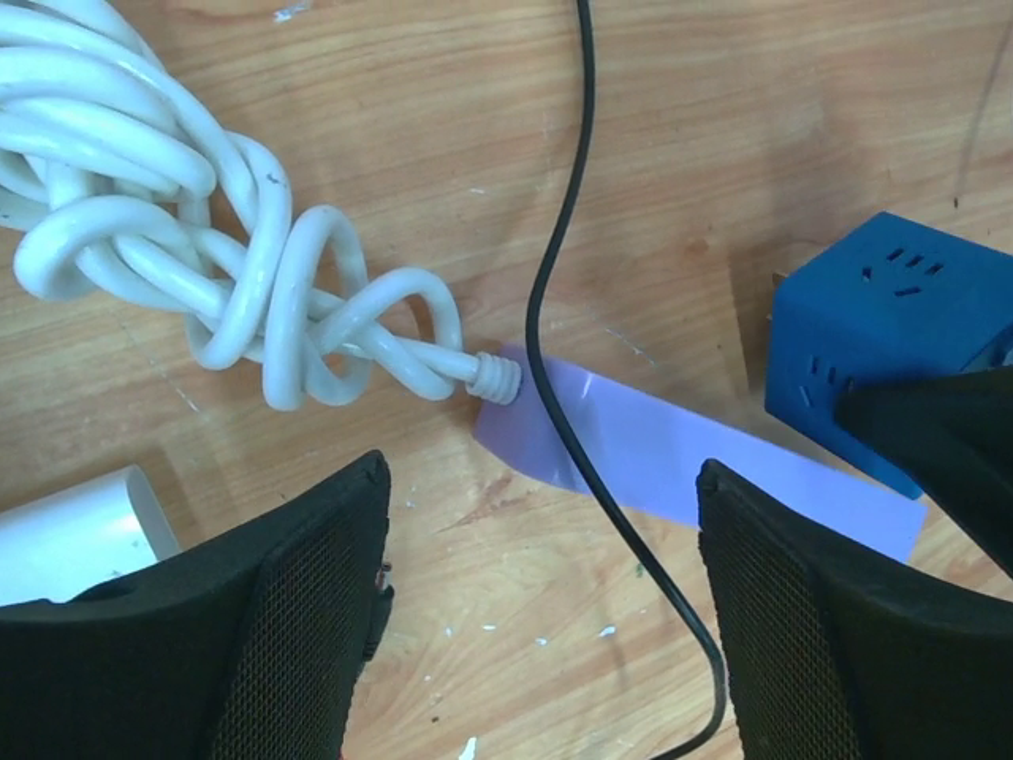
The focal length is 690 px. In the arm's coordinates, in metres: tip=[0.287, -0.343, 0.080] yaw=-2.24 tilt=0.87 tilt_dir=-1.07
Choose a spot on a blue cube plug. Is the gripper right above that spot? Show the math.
Blue cube plug: pixel (910, 304)
Spot straight below the gripper: (450, 427)
Offset right in the image: about 0.116 m
Offset up in the image: about 0.040 m
Image right, in the arm's axes = (cos(yaw), sin(yaw)) = (cos(-2.24), sin(-2.24)) = (-0.620, -0.784)
Image up, in the arm's axes = (-sin(yaw), cos(yaw)) = (0.784, -0.620)
Move = offset right * image right + offset up * image up = 0.116 * (-0.620, -0.784) + 0.040 * (0.784, -0.620) = (-0.041, -0.116) m
Goal = tip + move = (0.287, -0.343) + (-0.041, -0.116) = (0.246, -0.459) m
Length of the move = sqrt((-0.041)^2 + (-0.116)^2) = 0.123 m
Lined up (within 0.02 m)? 0.123 >= 0.02, so no
